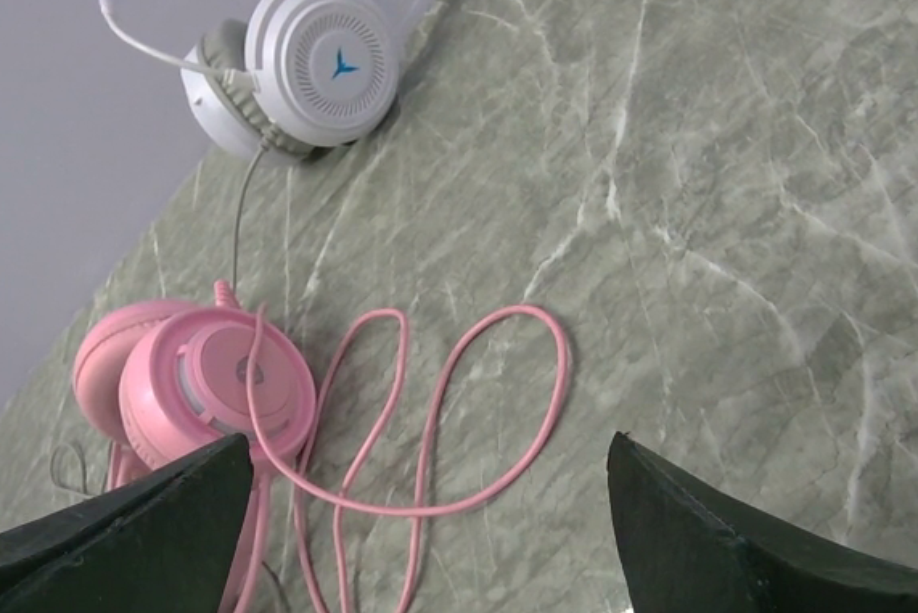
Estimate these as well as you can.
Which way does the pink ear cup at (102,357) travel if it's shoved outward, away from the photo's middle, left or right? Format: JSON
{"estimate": "left"}
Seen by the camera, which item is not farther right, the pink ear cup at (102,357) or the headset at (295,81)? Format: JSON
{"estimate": "the pink ear cup"}
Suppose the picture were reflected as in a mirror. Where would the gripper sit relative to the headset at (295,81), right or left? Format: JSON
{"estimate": "left"}
